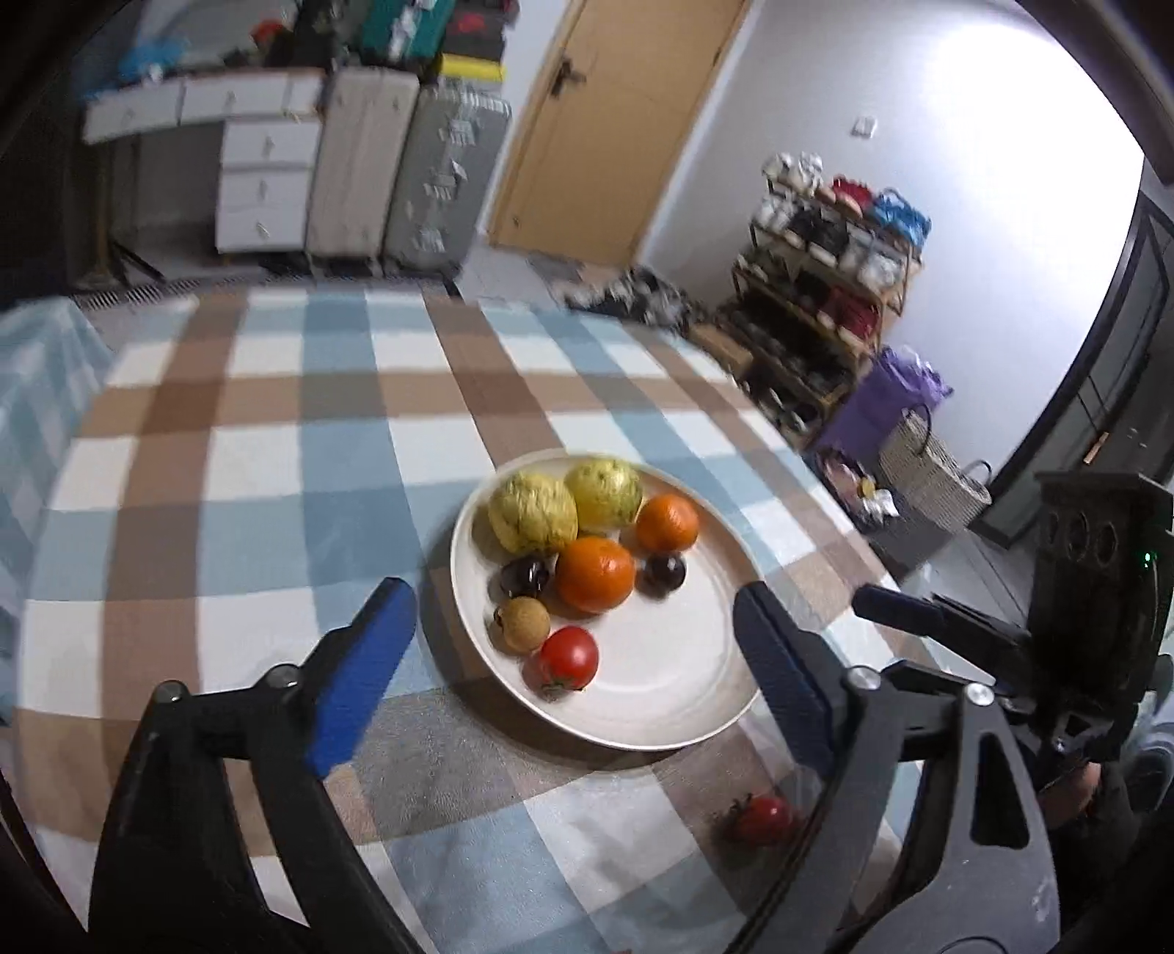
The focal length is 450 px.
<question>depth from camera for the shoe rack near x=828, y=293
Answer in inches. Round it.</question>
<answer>Its depth is about 57 in.</answer>
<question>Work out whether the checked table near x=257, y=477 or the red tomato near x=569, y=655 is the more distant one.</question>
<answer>My answer is the checked table.</answer>
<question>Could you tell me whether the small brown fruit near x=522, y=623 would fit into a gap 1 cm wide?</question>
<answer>no</answer>
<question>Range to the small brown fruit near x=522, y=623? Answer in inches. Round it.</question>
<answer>8 in or so.</answer>
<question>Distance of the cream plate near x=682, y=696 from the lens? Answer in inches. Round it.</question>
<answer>That's 9 in.</answer>
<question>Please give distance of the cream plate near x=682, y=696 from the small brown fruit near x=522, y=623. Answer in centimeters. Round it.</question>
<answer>10 cm or so.</answer>
